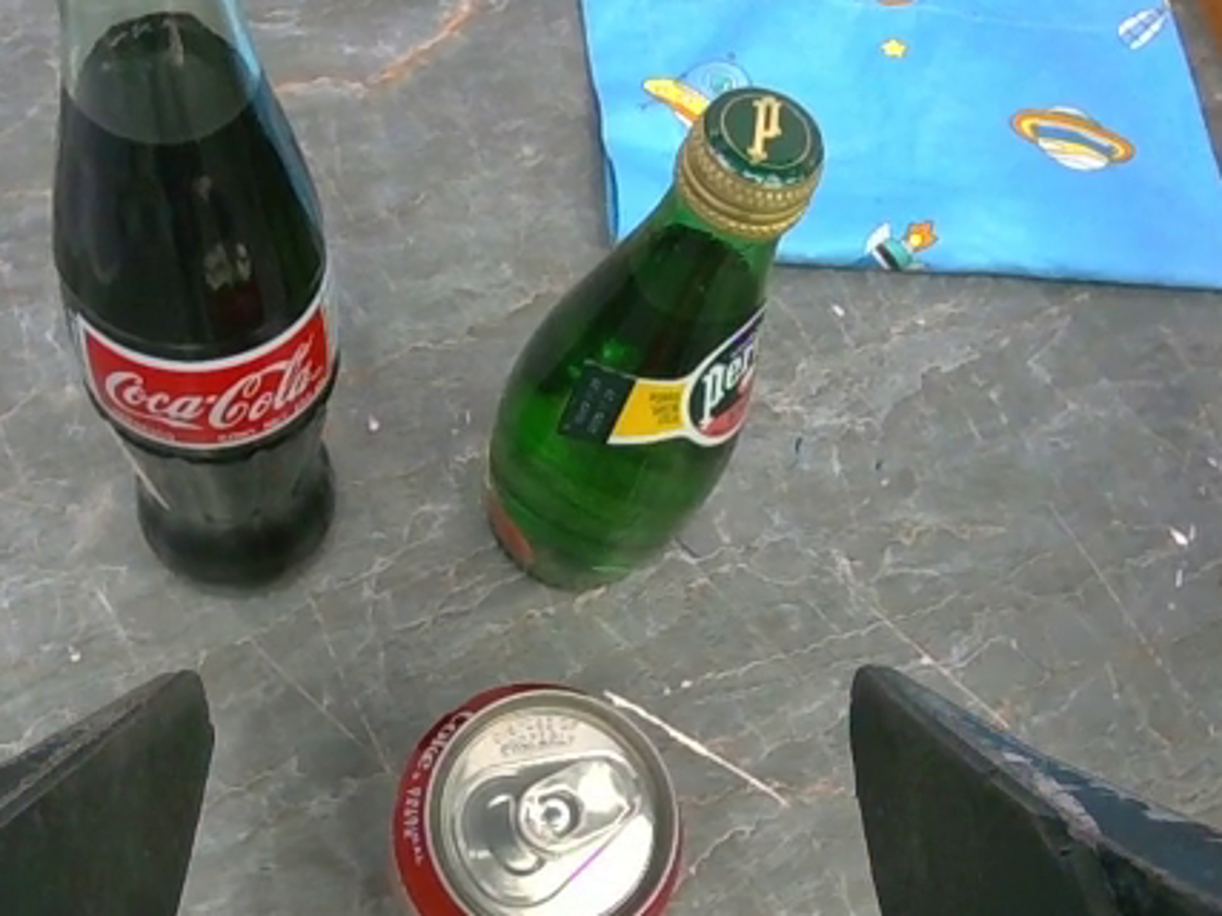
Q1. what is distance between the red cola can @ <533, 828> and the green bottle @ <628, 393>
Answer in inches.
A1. Best guess: 4.2 inches.

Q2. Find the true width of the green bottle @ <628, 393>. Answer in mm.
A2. It measures about 50 millimeters.

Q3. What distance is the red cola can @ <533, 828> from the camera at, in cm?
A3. The camera is 23.1 centimeters from the red cola can @ <533, 828>.

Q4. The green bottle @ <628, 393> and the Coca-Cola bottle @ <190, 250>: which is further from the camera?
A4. It's the green bottle.

